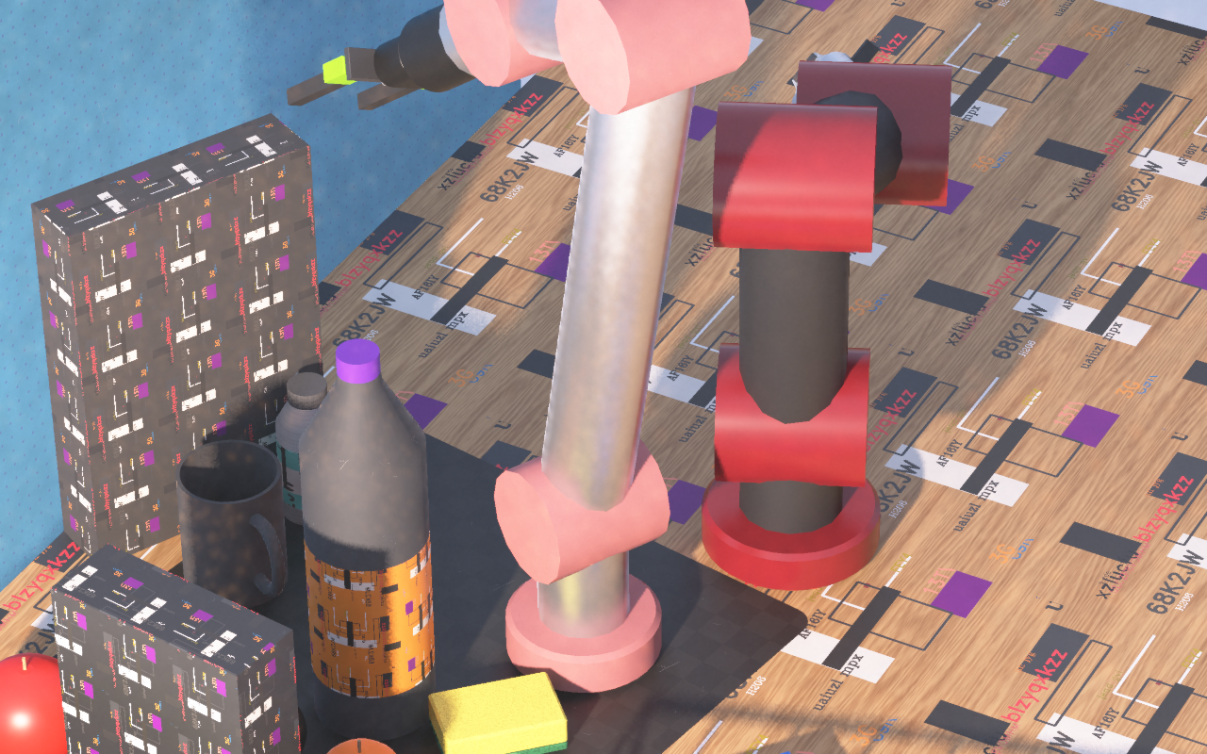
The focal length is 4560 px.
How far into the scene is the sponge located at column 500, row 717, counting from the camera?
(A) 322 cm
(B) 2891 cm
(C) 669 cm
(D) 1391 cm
A
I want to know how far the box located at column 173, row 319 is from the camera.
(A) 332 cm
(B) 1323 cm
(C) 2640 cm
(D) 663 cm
A
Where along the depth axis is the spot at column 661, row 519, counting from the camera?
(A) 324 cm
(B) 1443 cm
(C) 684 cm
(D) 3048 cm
A
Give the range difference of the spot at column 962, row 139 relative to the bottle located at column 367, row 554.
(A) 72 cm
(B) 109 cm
A
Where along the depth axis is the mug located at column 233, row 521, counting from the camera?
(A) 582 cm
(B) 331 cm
B
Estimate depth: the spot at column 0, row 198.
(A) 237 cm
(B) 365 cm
B
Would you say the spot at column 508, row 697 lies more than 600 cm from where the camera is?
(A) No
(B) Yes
A
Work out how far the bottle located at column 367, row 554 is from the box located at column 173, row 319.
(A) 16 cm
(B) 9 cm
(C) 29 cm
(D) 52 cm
C
